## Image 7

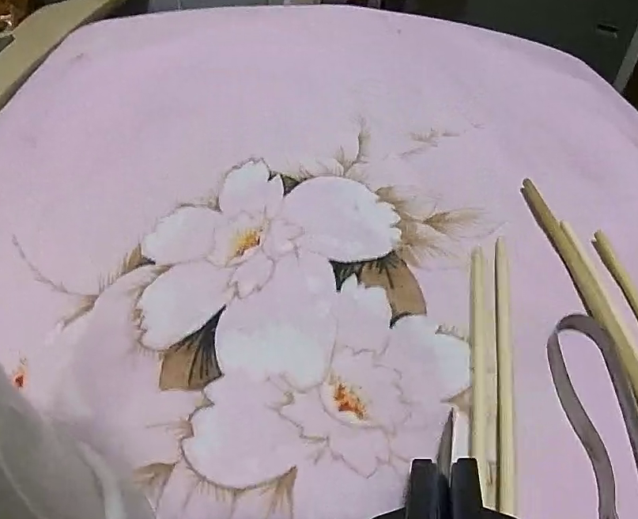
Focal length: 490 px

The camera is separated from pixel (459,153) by 23 centimeters.
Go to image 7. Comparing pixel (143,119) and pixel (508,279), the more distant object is pixel (143,119).
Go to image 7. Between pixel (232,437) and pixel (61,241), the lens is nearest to pixel (232,437).
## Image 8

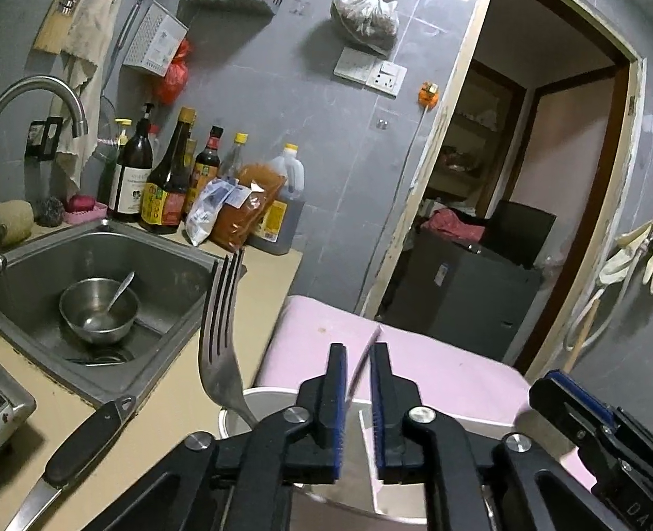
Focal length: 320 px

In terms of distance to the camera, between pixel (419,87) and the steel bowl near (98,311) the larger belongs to pixel (419,87).
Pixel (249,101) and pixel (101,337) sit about 63 centimeters from each other.
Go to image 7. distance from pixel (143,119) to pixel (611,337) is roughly 25 centimeters
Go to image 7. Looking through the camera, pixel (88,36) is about 35 centimeters away.
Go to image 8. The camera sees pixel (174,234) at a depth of 63 centimeters.
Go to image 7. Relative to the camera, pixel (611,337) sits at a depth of 15 centimeters.
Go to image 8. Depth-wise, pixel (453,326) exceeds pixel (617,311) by 52 centimeters.
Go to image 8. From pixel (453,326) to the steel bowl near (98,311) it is 126 centimeters.
